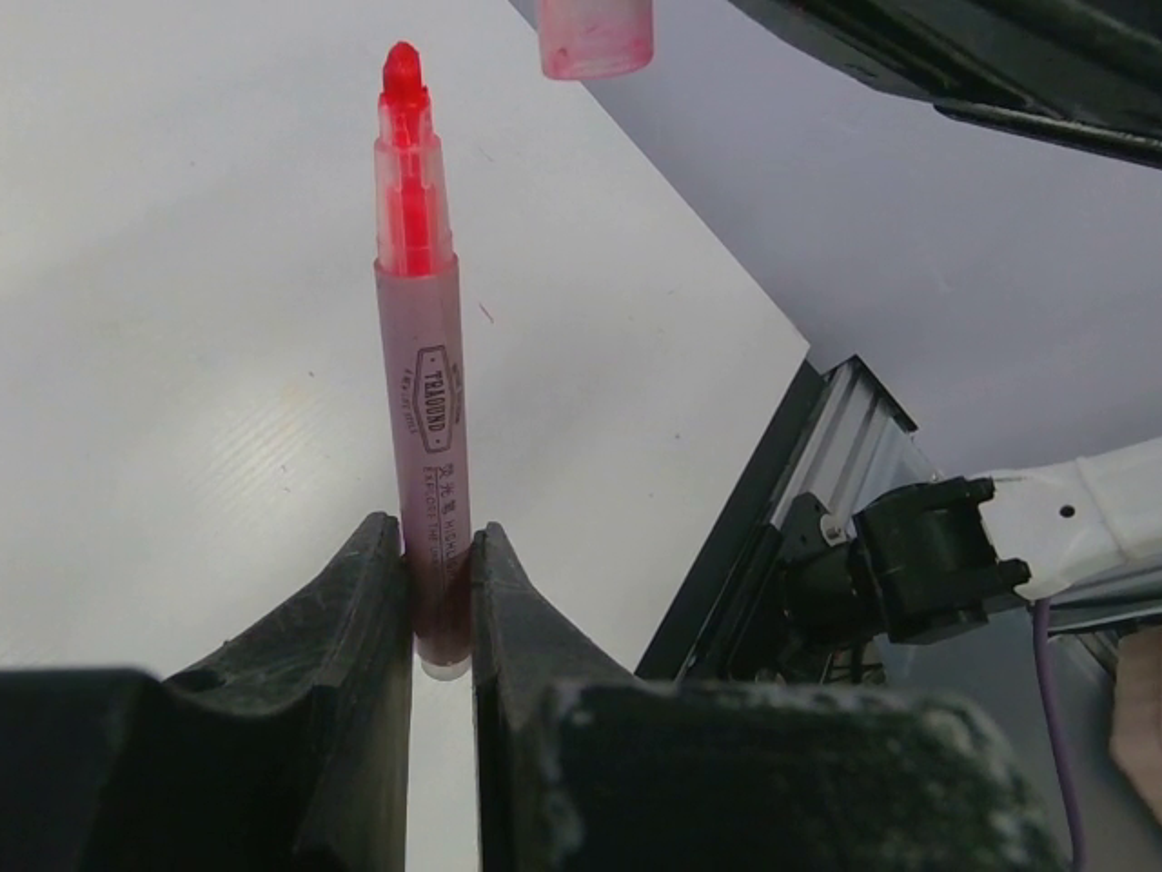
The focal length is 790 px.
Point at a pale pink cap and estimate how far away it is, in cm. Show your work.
Position in the image: (589, 49)
Edge pixels: (540, 39), (652, 39)
Size in pixels = 652 - 540 = 112 px
Real size: about 1.3 cm
Distance = focal length * real size / size in pixels = 790 * 1.3 / 112 = 9.2 cm
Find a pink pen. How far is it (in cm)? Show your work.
Position in the image: (416, 262)
Edge pixels: (386, 363), (462, 357)
Size in pixels = sqrt((462 - 386)^2 + (363 - 357)^2) = 76 px
Real size: about 1.0 cm
Distance = focal length * real size / size in pixels = 790 * 1.0 / 76 = 10.4 cm
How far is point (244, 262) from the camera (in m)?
0.425
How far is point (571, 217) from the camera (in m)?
0.602
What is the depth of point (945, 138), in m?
0.604
